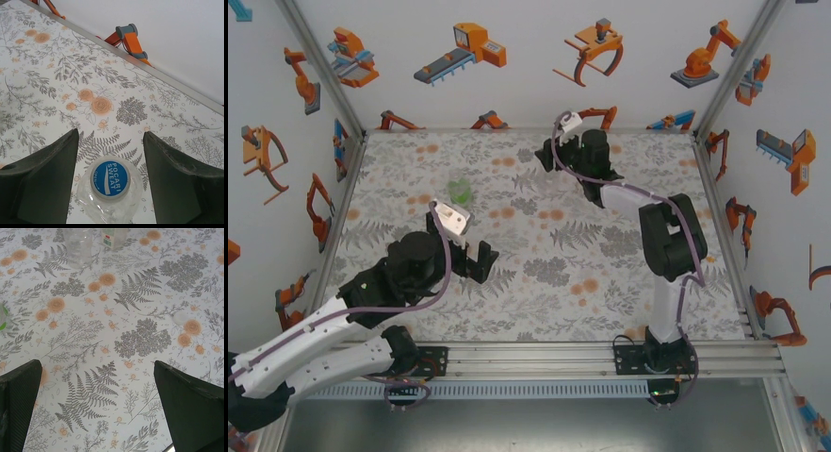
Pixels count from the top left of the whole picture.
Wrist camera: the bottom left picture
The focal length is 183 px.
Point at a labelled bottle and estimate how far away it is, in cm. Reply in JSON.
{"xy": [113, 235], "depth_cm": 46.1}
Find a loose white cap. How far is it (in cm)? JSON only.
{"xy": [180, 318], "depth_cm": 43.3}
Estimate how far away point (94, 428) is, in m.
0.34
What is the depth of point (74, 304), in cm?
44.3
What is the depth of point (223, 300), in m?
0.45
